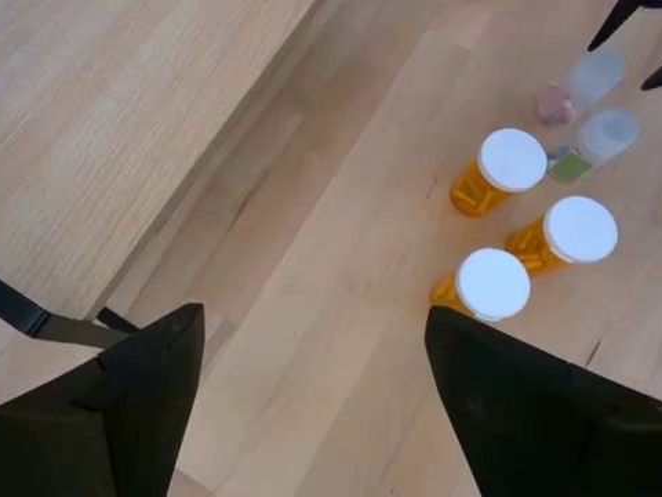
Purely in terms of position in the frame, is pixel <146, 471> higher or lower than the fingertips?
Lower
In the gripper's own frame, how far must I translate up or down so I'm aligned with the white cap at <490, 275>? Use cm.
down by 5.0
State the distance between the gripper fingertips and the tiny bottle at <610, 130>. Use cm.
32.0
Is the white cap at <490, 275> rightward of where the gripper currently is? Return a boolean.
True
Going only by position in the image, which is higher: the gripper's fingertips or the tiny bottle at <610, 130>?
The tiny bottle at <610, 130>
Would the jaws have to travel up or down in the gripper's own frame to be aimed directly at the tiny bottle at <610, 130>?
up
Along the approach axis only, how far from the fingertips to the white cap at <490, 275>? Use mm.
156
